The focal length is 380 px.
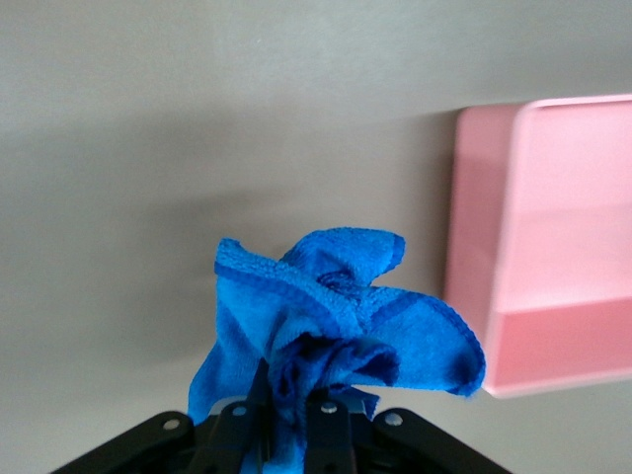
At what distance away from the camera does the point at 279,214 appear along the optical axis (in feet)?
1.14

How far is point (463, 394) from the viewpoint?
15.5 cm

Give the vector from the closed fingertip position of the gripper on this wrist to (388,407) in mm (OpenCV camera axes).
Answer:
(94, 141, 288)

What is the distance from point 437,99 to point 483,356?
24.2 cm

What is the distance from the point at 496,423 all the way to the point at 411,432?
0.47m

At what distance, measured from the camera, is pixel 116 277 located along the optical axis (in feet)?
1.15

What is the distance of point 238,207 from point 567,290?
0.36 m

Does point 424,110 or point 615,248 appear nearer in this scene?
point 424,110

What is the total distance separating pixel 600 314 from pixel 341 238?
394mm

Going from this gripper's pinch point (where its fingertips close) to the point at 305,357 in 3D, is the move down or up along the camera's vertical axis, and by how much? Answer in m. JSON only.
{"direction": "up", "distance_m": 0.019}

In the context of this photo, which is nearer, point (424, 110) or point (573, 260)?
point (424, 110)

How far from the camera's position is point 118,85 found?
292mm

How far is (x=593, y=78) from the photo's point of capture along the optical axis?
0.33m

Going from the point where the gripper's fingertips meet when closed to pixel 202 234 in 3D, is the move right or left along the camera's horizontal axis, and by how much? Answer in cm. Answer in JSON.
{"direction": "left", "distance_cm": 9.3}

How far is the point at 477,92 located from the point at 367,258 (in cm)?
24.9

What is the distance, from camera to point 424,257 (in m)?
0.38

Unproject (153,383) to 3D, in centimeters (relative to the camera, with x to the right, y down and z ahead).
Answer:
(-17.3, 15.3, 39.9)

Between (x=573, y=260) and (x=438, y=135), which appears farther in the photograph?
(x=573, y=260)

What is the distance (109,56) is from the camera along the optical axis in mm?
284

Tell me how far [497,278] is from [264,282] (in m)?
0.22

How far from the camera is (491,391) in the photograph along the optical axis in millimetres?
328

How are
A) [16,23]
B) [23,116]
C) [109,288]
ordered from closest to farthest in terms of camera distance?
[16,23]
[23,116]
[109,288]

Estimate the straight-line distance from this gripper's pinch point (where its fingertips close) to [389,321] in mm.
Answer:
51

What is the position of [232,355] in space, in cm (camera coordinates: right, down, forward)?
(-3.5, 4.8, 15.7)

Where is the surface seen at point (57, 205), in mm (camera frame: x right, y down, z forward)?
(-220, -28, 320)

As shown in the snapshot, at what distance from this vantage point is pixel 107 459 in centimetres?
9.4

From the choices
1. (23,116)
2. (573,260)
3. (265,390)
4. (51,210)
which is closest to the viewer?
(265,390)
